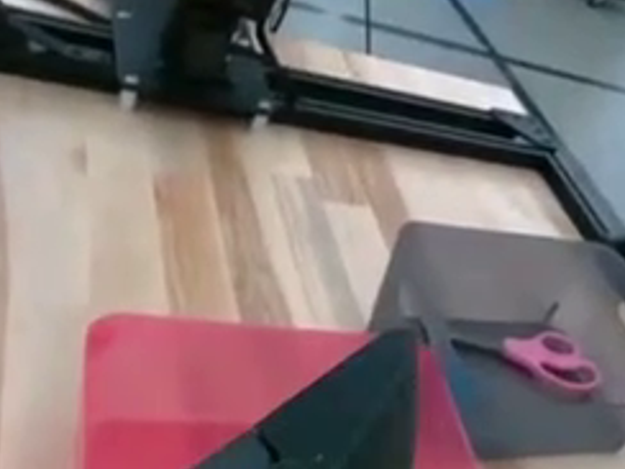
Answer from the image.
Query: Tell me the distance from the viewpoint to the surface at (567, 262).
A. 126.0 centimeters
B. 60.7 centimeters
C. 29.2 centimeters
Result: B.
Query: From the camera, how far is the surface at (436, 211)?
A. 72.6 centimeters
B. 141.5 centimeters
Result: A.
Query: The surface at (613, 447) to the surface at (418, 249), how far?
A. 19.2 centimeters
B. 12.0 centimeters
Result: A.
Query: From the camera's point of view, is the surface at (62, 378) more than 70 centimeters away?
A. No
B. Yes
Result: A.
